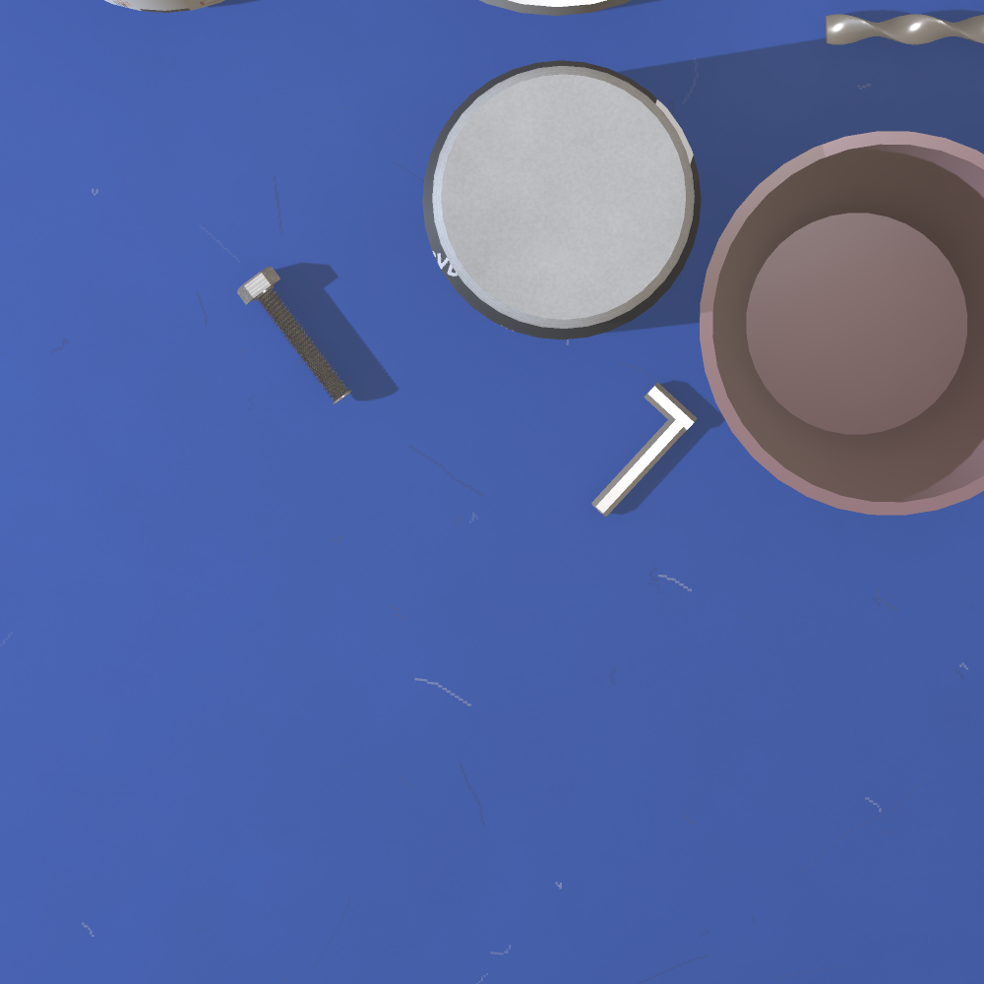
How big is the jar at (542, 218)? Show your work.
Physical size ≈ 6.4 cm
Edge pixels: (463, 298), (659, 102)
Size in the image = √((659 - 463)² + (298 - 102)²) = 277 px
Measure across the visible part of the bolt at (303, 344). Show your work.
Physical size ≈ 3.7 cm
Edge pixels: (253, 277), (343, 398)
Size in the image = √((343 - 253)² + (398 - 277)²) = 151 px
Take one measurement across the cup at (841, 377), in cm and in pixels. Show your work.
Physical size ≈ 8.4 cm
Edge pixels: (841, 138), (841, 509)
Size in the image = 509 - 138 = 371 px
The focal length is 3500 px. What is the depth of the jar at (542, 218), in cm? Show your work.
Depth = focal length × physical size / size in the image = 3500 × 6.4 / 277 = 80.9 cm
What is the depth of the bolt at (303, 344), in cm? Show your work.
Depth = focal length × physical size / size in the image = 3500 × 3.7 / 151 = 85.8 cm
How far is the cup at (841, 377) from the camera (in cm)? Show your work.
Depth = focal length × physical size / size in the image = 3500 × 8.4 / 371 = 79.2 cm
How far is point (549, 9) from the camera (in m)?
0.855
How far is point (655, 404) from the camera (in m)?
0.872
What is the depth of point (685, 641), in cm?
87.8
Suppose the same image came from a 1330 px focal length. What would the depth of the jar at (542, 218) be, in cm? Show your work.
Depth = focal length × physical size / size in the image = 1330 × 6.4 / 277 = 30.7 cm
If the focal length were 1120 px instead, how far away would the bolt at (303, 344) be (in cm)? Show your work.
Depth = focal length × physical size / size in the image = 1120 × 3.7 / 151 = 27.4 cm
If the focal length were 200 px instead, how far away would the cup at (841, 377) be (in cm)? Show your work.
Depth = focal length × physical size / size in the image = 200 × 8.4 / 371 = 4.5 cm
